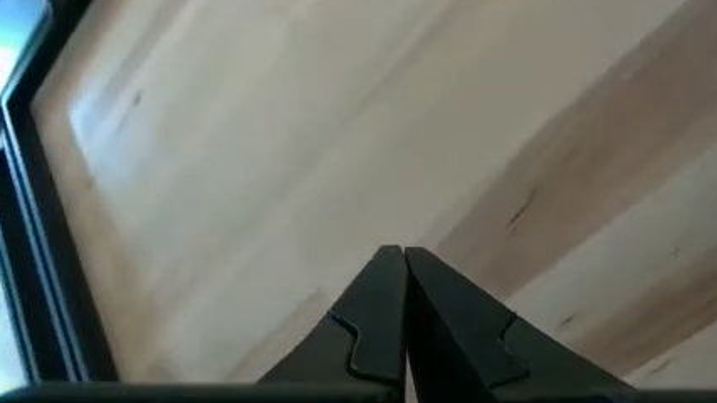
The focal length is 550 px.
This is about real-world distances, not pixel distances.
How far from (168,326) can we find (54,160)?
0.19 metres

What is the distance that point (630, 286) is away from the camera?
19.4cm

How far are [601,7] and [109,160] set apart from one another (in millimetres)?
327

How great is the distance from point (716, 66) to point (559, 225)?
75mm

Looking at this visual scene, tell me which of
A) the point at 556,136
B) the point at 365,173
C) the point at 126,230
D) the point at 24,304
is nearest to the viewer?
the point at 556,136

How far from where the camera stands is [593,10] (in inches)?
8.12

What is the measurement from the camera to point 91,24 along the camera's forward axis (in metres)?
0.41

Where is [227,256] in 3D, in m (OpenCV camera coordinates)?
(-0.074, 0.031, 0.308)

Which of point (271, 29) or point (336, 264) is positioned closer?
point (336, 264)

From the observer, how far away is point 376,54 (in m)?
0.26

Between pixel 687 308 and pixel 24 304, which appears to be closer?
pixel 687 308

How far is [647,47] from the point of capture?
195 millimetres

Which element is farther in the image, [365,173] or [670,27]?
[365,173]

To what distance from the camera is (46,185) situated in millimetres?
419

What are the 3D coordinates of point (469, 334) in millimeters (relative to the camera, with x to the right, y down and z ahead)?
(14, 17, 69)

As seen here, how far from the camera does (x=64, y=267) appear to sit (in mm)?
386

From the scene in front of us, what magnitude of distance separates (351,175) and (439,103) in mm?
55

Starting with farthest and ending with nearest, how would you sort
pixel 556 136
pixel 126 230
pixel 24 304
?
pixel 24 304 → pixel 126 230 → pixel 556 136

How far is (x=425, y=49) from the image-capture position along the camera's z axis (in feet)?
0.81

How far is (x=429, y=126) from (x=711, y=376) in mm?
138

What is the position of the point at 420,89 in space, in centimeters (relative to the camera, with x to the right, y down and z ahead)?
(2.8, -5.1, 24.6)

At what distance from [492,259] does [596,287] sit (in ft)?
0.13

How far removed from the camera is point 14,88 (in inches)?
17.48
